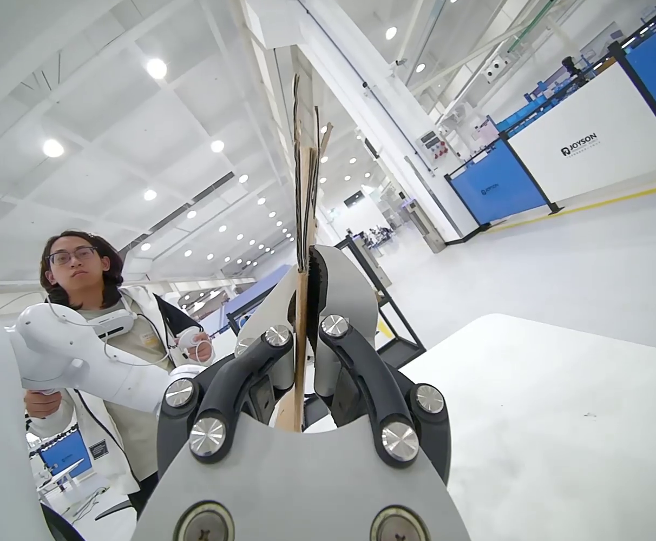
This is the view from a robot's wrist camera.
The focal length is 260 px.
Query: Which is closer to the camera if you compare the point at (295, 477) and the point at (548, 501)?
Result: Looks like the point at (295, 477).
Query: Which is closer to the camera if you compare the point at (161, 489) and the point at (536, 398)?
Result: Looks like the point at (161, 489).
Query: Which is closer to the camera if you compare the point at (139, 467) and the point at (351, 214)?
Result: Looks like the point at (139, 467).
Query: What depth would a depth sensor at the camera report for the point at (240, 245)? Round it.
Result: Somewhere near 558 cm.
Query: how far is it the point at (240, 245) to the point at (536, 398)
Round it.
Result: Roughly 573 cm in a straight line.
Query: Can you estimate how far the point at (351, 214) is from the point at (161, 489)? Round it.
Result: Around 543 cm, point to point.
